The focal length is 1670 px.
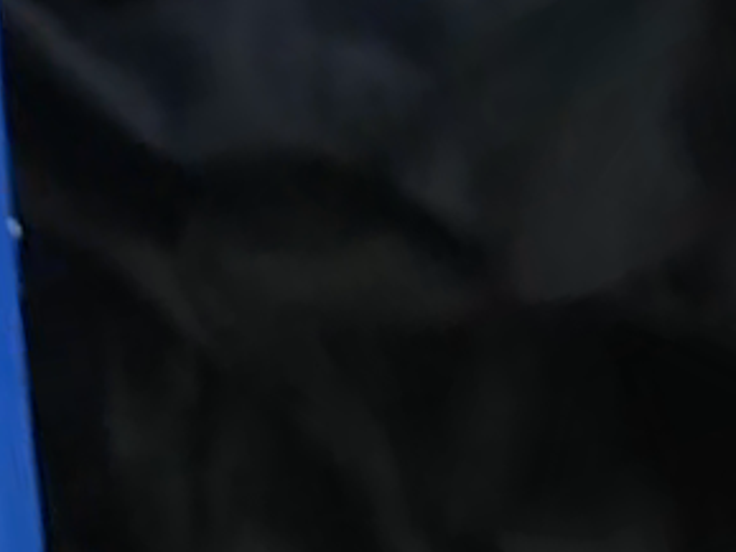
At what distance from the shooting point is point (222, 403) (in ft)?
1.467

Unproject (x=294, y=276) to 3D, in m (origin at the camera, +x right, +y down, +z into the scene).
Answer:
(-0.019, 0.000, 0.430)

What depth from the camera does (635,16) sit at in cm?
44.5

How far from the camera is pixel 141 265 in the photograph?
16.58 inches

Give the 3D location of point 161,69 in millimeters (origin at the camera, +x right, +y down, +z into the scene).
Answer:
(-51, -51, 410)

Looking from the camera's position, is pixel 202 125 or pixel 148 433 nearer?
pixel 202 125

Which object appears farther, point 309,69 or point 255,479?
point 255,479

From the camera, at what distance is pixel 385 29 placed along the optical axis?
42.6 cm

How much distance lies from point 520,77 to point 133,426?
137mm

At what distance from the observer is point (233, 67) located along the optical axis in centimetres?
41.3

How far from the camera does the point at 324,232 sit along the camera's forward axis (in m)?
0.419

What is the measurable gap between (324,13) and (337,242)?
0.059m

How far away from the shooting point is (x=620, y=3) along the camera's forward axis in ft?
1.443

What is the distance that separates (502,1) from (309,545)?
166 millimetres

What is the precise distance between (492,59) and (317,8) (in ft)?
0.152

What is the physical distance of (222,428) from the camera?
0.451 meters

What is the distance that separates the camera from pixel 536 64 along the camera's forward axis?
43.2cm

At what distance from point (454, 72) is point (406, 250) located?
4.7cm

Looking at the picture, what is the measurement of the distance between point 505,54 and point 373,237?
0.057 meters

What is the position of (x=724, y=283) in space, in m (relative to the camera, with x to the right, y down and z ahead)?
(0.093, 0.002, 0.451)

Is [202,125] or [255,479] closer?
[202,125]
